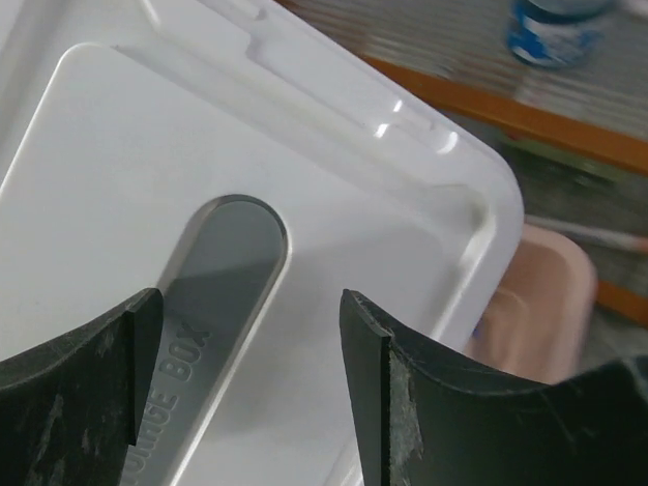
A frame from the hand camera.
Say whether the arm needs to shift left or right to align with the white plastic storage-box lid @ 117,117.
left
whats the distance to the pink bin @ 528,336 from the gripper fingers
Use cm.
31.2
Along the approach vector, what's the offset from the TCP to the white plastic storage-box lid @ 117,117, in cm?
4.0
